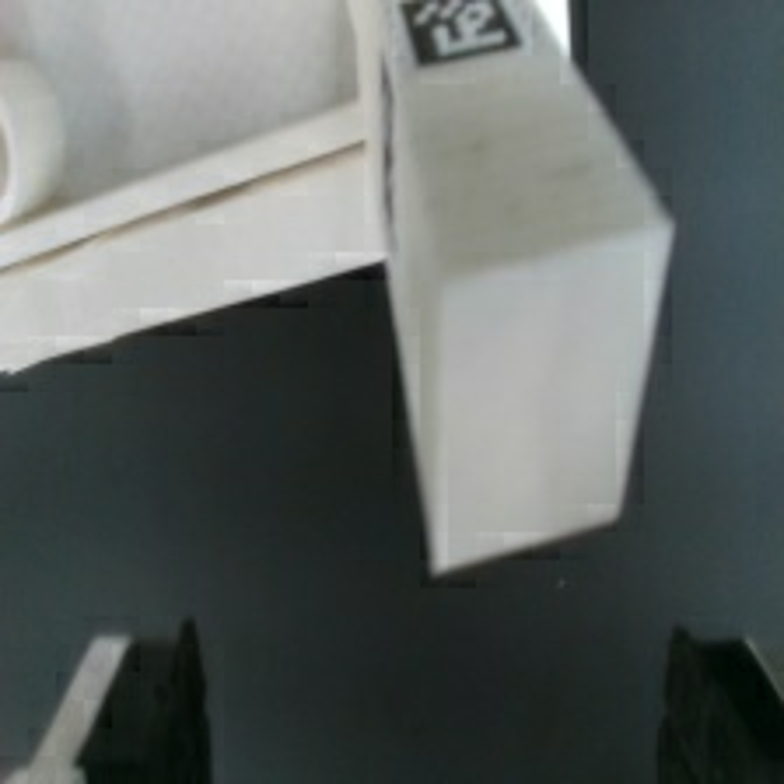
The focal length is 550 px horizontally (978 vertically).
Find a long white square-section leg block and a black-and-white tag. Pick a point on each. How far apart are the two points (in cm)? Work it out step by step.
Long white square-section leg block: at (530, 246), depth ≈ 7.2 cm
Black-and-white tag: at (460, 33), depth ≈ 10.6 cm
Offset across the image ≈ 2.8 cm
Depth offset = 10.6 - 7.2 = 3.4 cm
Total distance = sqrt(offset across the image^2 + depth offset^2) = sqrt(2.8^2 + 3.4^2) = 4.4 cm
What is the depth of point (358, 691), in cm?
26.9
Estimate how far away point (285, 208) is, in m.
0.191
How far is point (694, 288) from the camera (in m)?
0.205
